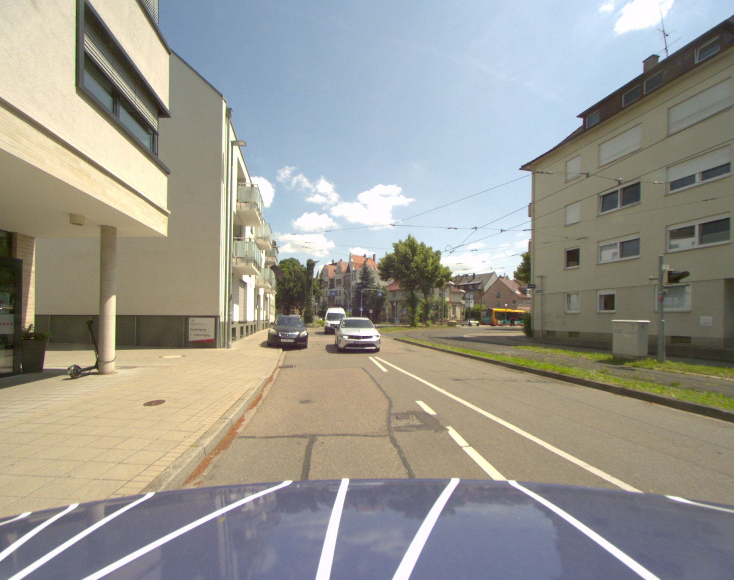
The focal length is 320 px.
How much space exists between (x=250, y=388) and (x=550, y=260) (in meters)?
24.2

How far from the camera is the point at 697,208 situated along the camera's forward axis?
17.0 meters

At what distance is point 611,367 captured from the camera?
8866 millimetres

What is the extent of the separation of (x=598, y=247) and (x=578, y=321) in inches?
190

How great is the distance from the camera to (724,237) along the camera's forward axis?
15951mm

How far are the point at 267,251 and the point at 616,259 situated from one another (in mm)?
23525

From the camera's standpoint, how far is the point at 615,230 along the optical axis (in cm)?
2064

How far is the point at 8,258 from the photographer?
723cm

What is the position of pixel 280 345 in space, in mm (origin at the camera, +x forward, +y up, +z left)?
(13778, -2465, 3844)

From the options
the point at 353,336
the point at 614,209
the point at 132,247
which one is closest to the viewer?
the point at 353,336

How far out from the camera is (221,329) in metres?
13.2

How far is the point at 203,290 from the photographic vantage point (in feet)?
42.7

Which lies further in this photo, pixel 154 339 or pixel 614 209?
pixel 614 209

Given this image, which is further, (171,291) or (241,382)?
(171,291)

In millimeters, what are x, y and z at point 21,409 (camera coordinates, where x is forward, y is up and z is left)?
(4493, -1836, 5339)

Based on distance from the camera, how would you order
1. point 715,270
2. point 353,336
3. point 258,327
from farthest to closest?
point 258,327
point 715,270
point 353,336

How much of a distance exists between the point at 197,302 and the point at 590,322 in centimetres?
2285

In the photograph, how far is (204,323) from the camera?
508 inches

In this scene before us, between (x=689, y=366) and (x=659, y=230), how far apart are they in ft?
40.6

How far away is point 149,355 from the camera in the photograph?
37.2 feet

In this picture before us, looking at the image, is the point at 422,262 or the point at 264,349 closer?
the point at 264,349

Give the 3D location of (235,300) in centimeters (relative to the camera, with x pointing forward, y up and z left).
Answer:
(1600, -58, 679)

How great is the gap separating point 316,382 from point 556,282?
2196 centimetres
